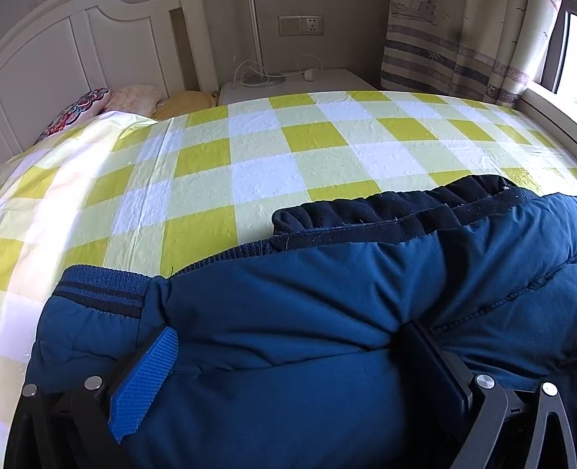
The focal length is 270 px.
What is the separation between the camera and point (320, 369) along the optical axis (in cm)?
9.6

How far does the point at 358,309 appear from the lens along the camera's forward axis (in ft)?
0.335

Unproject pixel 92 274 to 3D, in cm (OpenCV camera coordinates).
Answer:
(-10.4, 1.9, 11.3)

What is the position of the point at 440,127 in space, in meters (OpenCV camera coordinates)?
(0.186, -0.136, 0.272)

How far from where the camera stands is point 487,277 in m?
0.101

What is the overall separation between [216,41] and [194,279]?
0.984 meters

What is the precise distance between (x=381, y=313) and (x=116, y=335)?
11.8cm

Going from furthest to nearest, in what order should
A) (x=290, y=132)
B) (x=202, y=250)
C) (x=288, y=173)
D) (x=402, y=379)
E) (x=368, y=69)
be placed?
(x=368, y=69) → (x=290, y=132) → (x=288, y=173) → (x=202, y=250) → (x=402, y=379)

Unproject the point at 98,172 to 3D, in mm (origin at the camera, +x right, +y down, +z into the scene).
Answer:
(-228, -79, 256)

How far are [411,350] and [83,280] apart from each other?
163 millimetres

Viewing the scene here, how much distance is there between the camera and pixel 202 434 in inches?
3.11

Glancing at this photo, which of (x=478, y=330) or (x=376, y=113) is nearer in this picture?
(x=478, y=330)

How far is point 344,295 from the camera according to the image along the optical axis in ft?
0.341

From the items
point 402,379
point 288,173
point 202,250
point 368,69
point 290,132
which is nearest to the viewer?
point 402,379

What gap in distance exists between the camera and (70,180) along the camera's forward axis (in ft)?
0.725

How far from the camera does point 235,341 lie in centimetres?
10.0

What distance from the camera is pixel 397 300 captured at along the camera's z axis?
10.3 cm

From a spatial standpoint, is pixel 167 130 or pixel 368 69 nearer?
pixel 167 130

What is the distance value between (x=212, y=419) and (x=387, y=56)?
95.6 cm

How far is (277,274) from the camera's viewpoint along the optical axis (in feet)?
0.361

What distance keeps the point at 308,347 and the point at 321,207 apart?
0.080m

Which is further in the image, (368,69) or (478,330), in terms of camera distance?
(368,69)

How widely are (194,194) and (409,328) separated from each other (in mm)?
183
